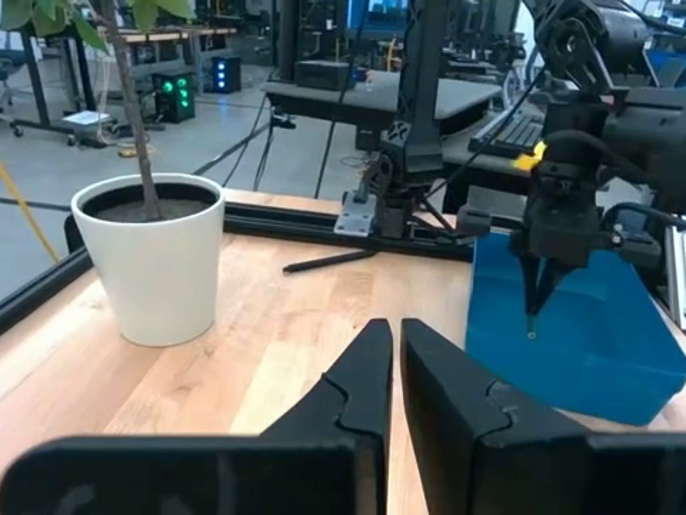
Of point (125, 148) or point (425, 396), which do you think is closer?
point (425, 396)

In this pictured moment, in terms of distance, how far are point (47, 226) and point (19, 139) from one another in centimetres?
205.0

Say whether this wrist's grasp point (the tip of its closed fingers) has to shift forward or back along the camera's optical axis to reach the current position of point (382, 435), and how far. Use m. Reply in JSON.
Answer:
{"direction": "back", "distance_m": 0.049}

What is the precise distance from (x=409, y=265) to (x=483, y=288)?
0.346 ft

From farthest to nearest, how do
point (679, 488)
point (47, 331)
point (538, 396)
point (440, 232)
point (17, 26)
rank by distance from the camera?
point (440, 232), point (47, 331), point (538, 396), point (17, 26), point (679, 488)

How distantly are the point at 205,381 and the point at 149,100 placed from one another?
5.12 m

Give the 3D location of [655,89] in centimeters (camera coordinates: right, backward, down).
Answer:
(24.3, -35.1, -13.1)

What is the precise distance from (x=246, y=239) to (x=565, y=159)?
441 millimetres

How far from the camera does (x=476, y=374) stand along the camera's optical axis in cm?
7.5

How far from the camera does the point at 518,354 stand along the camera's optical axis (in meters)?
0.39

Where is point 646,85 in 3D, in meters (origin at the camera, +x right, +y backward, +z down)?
(0.258, -0.383, -0.146)

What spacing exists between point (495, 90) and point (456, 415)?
4.519 ft

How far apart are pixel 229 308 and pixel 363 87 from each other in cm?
76.9

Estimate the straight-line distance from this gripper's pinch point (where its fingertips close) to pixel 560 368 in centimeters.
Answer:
33.4

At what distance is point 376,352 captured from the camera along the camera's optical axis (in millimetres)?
85

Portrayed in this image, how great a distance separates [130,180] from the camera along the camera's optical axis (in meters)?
0.47

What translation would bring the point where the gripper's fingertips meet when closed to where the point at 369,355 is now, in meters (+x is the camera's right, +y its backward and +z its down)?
(-0.009, 0.026, -0.002)

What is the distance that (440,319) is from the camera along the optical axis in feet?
1.73

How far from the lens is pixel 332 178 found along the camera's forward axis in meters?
3.32

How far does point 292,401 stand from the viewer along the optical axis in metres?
0.40

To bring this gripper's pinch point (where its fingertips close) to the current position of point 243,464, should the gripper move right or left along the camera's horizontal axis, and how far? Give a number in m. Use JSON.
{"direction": "left", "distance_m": 0.021}

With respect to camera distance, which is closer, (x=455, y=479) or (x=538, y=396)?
(x=455, y=479)

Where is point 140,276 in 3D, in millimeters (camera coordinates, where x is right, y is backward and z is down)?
(-174, -403, 17)

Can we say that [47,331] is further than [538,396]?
Yes

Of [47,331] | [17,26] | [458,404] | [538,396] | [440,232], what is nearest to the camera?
[458,404]

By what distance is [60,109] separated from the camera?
14.868 feet

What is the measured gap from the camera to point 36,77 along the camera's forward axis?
13.514 ft
